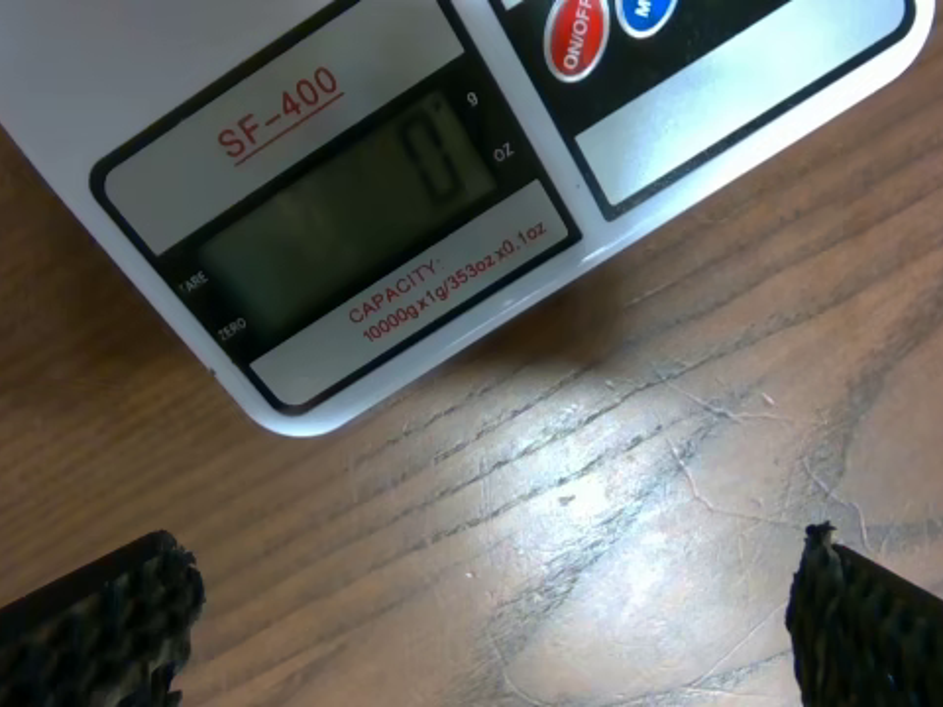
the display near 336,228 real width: 0.022 meters
